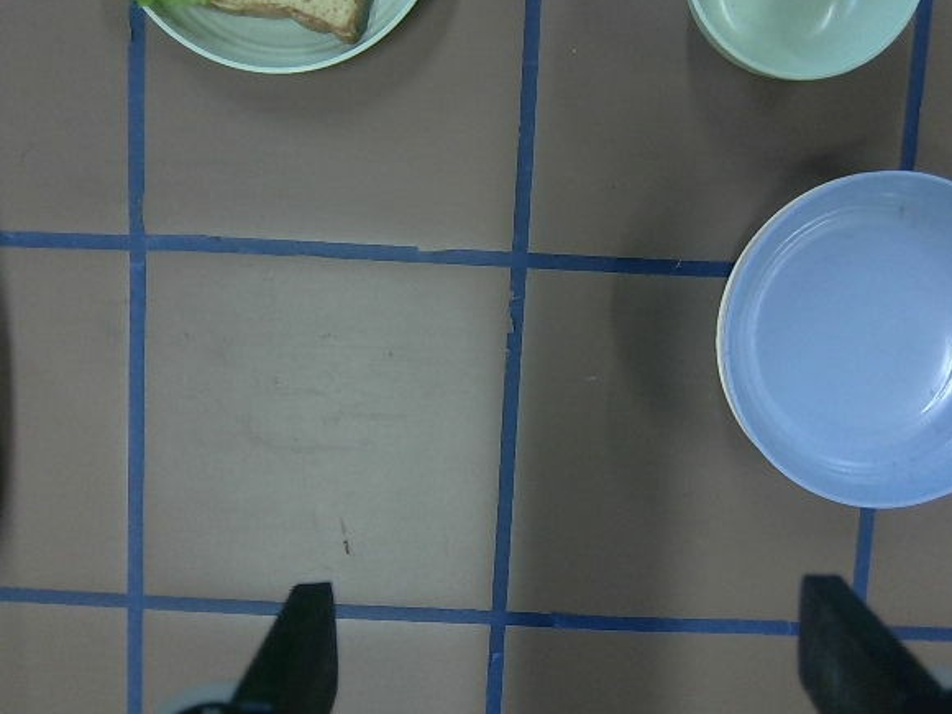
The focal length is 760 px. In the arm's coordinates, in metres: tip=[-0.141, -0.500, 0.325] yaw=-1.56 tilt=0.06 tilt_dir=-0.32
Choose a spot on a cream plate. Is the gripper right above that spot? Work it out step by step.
Cream plate: at (238, 41)
Spot straight below the gripper: (517, 380)
Error right in the picture: about -0.167 m
Error up in the picture: about 0.214 m
Picture right, in the arm's axes = (cos(yaw), sin(yaw)) = (cos(-1.56), sin(-1.56)) = (0.011, -1.000)
Picture up, in the arm's axes = (-sin(yaw), cos(yaw)) = (1.000, 0.011)
Move = error right * picture right + error up * picture up = -0.167 * (0.011, -1.000) + 0.214 * (1.000, 0.011) = (0.212, 0.169) m
Goal = tip + move = (-0.141, -0.500) + (0.212, 0.169) = (0.071, -0.331) m
Distance to move = sqrt(0.212^2 + 0.169^2) = 0.271 m
Lined up (within 0.02 m)? 0.271 >= 0.02, so no
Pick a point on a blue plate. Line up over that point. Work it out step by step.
Blue plate: at (872, 312)
Spot straight below the gripper: (517, 380)
Error right in the picture: about 0.227 m
Error up in the picture: about 0.042 m
Picture right, in the arm's axes = (cos(yaw), sin(yaw)) = (cos(-1.56), sin(-1.56)) = (0.011, -1.000)
Picture up, in the arm's axes = (-sin(yaw), cos(yaw)) = (1.000, 0.011)
Move = error right * picture right + error up * picture up = 0.227 * (0.011, -1.000) + 0.042 * (1.000, 0.011) = (0.044, -0.227) m
Goal = tip + move = (-0.141, -0.500) + (0.044, -0.227) = (-0.097, -0.727) m
Distance to move = sqrt(0.044^2 + (-0.227)^2) = 0.231 m
Already lined up (within 0.02 m)? 0.231 >= 0.02, so no
